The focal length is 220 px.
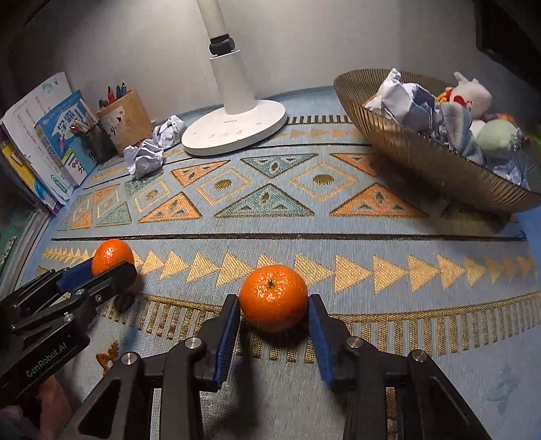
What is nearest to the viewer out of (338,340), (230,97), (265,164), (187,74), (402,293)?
(338,340)

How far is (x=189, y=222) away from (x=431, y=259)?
208 mm

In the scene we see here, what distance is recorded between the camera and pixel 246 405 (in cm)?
9.1

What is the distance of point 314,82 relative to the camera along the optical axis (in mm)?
328

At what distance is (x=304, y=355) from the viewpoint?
0.352 ft

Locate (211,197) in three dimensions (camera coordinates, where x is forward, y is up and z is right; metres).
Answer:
(0.215, 0.023, -0.059)

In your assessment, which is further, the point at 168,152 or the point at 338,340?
the point at 168,152

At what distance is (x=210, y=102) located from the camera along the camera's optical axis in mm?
382

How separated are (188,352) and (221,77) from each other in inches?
13.15

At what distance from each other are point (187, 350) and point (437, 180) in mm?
180

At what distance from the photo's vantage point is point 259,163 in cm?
23.7

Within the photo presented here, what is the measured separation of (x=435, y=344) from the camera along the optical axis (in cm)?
9.0

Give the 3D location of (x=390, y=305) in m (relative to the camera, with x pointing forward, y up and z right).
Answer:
(0.116, -0.051, 0.075)

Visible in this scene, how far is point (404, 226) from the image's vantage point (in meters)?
0.151

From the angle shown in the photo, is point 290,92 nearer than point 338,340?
No

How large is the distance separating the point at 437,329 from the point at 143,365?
6.30 inches

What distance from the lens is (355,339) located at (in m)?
0.071

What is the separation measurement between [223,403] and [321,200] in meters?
0.169

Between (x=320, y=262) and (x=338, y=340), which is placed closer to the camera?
(x=338, y=340)

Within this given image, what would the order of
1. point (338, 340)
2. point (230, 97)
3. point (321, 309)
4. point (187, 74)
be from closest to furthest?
point (338, 340)
point (321, 309)
point (230, 97)
point (187, 74)

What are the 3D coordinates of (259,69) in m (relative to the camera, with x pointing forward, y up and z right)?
(0.322, 0.267, -0.019)

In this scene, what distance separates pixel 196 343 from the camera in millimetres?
70

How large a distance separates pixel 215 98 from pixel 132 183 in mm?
223
